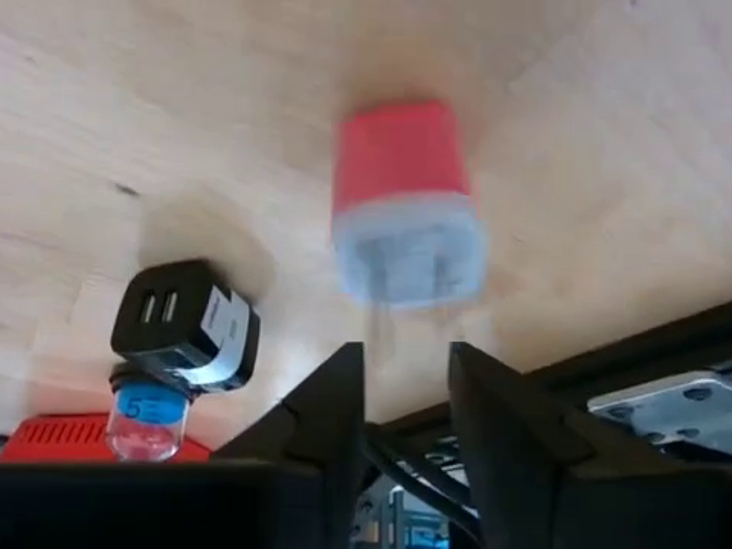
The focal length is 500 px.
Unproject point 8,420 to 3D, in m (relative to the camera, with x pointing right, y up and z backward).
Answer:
(-0.247, -0.101, -0.334)

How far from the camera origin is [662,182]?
0.412ft

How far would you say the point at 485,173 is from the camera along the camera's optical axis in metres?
0.125

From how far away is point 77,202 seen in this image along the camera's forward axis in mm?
139

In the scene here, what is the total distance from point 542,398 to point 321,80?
0.246 ft

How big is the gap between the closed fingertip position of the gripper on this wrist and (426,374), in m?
0.134

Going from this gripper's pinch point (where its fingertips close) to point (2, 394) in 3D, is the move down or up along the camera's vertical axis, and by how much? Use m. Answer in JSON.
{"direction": "down", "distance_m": 0.052}

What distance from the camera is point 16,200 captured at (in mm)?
139

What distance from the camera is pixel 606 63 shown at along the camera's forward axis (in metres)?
0.098

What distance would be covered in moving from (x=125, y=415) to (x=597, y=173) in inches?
9.21

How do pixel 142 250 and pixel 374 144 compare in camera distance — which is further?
pixel 142 250

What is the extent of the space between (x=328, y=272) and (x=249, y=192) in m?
0.043

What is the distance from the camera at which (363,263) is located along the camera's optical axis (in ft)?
0.322

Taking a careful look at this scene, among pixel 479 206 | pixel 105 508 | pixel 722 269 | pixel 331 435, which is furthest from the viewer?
pixel 722 269

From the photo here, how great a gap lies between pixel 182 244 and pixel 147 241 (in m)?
0.011

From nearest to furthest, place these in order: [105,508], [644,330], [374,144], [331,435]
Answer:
[105,508] < [331,435] < [374,144] < [644,330]

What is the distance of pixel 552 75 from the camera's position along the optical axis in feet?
0.331

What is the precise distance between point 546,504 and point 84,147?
0.125 metres

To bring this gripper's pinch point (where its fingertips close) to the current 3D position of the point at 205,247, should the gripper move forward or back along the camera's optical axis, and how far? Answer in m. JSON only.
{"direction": "forward", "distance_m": 0.046}

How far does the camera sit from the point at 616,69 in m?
0.100

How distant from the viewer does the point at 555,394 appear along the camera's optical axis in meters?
0.223

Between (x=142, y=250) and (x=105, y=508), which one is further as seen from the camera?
(x=142, y=250)

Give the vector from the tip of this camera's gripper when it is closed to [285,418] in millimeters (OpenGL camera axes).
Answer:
(-20, -1, 40)

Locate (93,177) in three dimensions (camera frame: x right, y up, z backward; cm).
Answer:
(-7.3, 2.6, -13.0)

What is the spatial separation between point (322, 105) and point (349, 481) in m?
0.077

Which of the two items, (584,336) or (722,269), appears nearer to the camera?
(722,269)

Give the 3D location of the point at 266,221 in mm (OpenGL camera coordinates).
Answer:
(-29, 15, -144)
